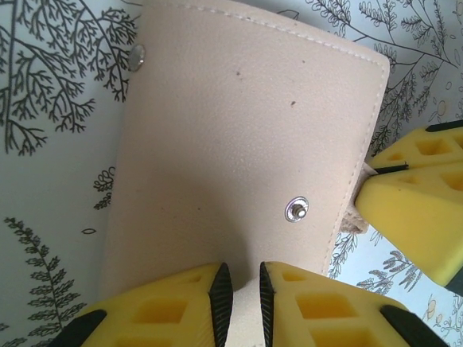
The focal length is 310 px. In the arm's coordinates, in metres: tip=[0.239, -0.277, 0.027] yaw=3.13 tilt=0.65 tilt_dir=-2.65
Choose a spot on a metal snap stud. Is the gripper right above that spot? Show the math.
Metal snap stud: pixel (296, 210)
Going straight down, the gripper lands at: (241, 274)
Offset right in the picture ~ 0.017 m
Offset up in the picture ~ 0.018 m
Picture right, in the arm's axes = (cos(yaw), sin(yaw)) = (cos(3.13), sin(3.13)) = (-1.000, 0.012)
Picture up, in the arm's axes = (-sin(yaw), cos(yaw)) = (-0.012, -1.000)
Move = offset right * picture right + offset up * picture up = 0.017 * (-1.000, 0.012) + 0.018 * (-0.012, -1.000) = (-0.017, -0.018) m
Goal = tip + move = (0.239, -0.277) + (-0.017, -0.018) = (0.222, -0.295) m
Distance to move = sqrt((-0.017)**2 + (-0.018)**2) = 0.025 m
Lined up (within 0.02 m)? 0.025 >= 0.02, so no
